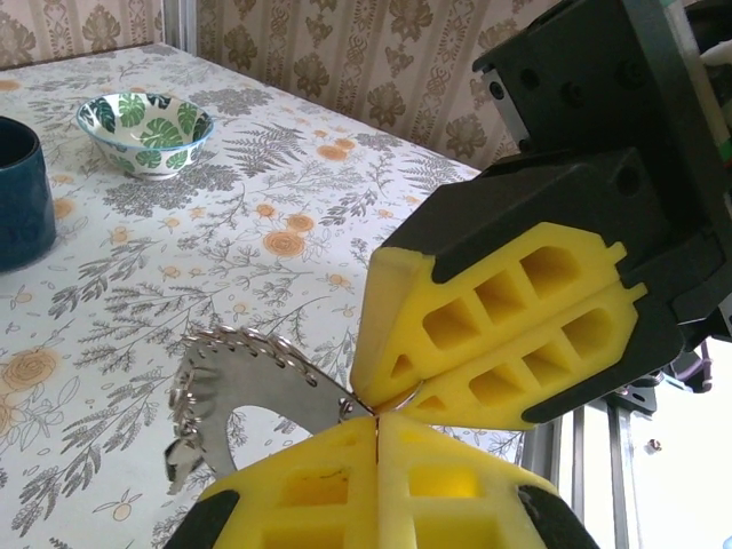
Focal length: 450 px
(1) Range to the spot at pixel (124, 410) in centimetres? Number only.
Solution: 27.3
(2) Is the camera more than 50cm away from the spot at pixel (482, 96)?
Solution: yes
(3) how far is the spot at pixel (124, 410) from the spot at pixel (205, 412) in real life
Report lengths in centimetres. Number only.
Solution: 18.2
(4) Depth to the spot at pixel (498, 349), please. Report lengths in centimetres. Number only.
Solution: 9.8
(5) Could you work out the distance between the spot at pixel (136, 281) and the spot at pixel (482, 96) in centimetres? Number only.
Solution: 54.4
